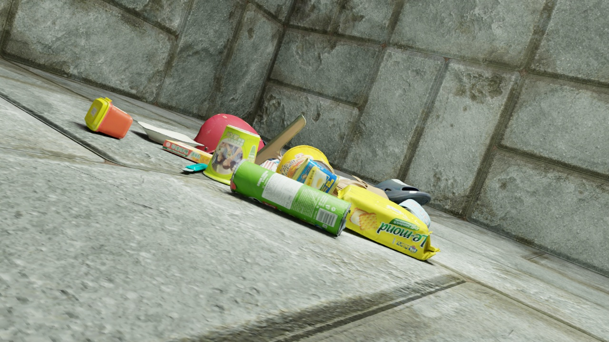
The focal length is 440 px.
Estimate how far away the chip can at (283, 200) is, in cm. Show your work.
Edge pixels: (233, 173), (346, 220)
True size across the line of sight ≈ 23.8 cm
Apparent size = √((346 - 233)² + (220 - 173)²) = 122 px
Distance = focal length · true size / apparent size = 440 · 23.8 / 122 = 85.8 cm
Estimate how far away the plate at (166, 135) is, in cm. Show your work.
Edge pixels: (142, 127), (203, 146)
True size across the line of sight ≈ 18.4 cm
Apparent size = √((203 - 142)² + (146 - 127)²) = 64 px
Distance = focal length · true size / apparent size = 440 · 18.4 / 64 = 126.5 cm
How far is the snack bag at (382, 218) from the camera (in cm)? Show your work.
Edge pixels: (337, 197), (430, 242)
True size across the line of sight ≈ 22.7 cm
Apparent size = √((430 - 337)² + (242 - 197)²) = 103 px
Distance = focal length · true size / apparent size = 440 · 22.7 / 103 = 97.0 cm
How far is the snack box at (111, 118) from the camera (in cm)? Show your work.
Edge pixels: (89, 108), (128, 130)
True size across the line of sight ≈ 10.5 cm
Apparent size = √((128 - 89)² + (130 - 108)²) = 45 px
Distance = focal length · true size / apparent size = 440 · 10.5 / 45 = 102.7 cm
